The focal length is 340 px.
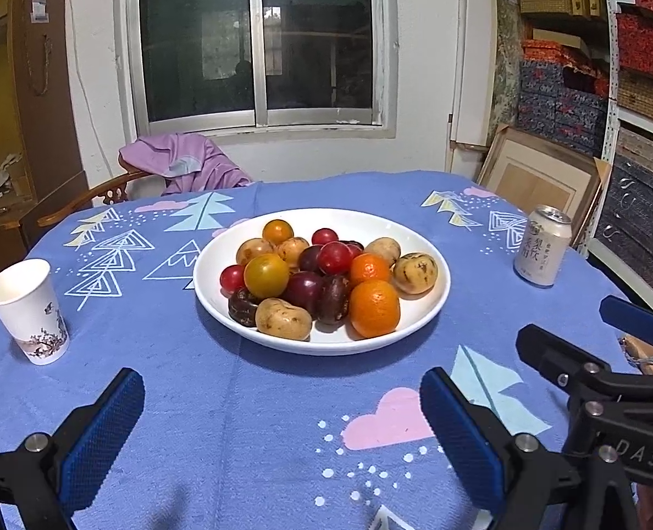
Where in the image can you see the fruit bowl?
(430, 301)

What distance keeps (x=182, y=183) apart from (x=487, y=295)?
3.246 feet

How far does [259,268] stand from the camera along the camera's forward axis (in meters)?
0.268

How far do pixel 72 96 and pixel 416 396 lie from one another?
1551 mm

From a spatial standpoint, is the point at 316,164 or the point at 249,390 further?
the point at 316,164

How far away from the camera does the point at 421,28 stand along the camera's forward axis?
118.9 cm

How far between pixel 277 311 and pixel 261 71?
1.351 metres

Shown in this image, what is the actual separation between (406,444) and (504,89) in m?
1.736

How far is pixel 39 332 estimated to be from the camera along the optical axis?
0.212 metres

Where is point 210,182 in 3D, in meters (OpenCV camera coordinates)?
(-0.364, -0.268, 1.008)

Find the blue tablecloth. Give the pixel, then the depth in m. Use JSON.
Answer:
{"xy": [232, 444], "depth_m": 0.197}

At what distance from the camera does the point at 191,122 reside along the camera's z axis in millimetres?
1329

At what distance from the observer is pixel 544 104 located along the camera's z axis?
1.197m

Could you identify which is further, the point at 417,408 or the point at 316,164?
the point at 316,164

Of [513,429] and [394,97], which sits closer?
[513,429]

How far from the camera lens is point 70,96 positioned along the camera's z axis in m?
0.961

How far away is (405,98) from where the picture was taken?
1362 mm

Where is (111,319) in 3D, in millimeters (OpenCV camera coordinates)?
(-218, 55, 293)

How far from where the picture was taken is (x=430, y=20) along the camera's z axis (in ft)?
3.833
